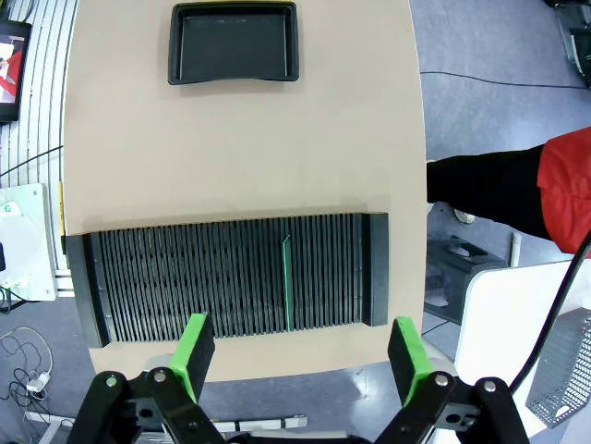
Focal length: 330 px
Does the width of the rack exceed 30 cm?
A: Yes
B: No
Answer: B
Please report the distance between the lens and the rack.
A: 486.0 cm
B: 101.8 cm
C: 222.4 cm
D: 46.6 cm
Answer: D
